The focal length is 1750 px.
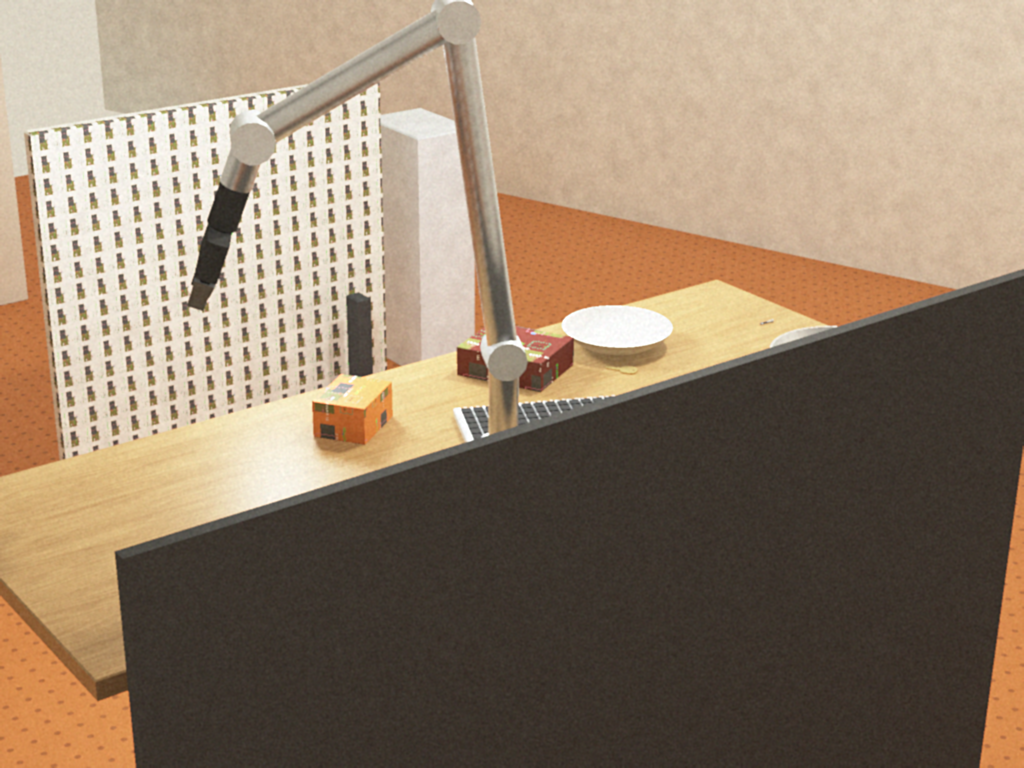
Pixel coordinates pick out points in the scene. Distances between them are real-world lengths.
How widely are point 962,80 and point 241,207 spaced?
3823 mm

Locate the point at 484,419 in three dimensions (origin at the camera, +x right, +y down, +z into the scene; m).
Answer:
(-0.042, 0.054, 2.662)

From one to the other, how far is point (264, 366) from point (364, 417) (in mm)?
1783

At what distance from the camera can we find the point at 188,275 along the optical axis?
4120 mm

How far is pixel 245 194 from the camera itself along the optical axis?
7.557ft

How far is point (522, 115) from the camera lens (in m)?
6.620

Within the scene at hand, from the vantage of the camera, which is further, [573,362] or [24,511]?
[573,362]

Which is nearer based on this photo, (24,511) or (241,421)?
(24,511)

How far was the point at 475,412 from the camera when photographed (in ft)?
8.810

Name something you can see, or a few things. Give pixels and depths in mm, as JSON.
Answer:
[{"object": "bowl", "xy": [617, 329], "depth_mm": 3029}]

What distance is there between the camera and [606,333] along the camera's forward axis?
301.8 cm

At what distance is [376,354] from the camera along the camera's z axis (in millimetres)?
4534

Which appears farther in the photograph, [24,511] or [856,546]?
[856,546]

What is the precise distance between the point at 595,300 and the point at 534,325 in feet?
0.991

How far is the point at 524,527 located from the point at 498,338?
37.9 cm

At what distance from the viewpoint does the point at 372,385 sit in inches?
105.20

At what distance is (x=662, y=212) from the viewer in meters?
6.410

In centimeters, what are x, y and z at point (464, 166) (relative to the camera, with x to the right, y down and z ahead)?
(-6.4, -29.4, 236.3)
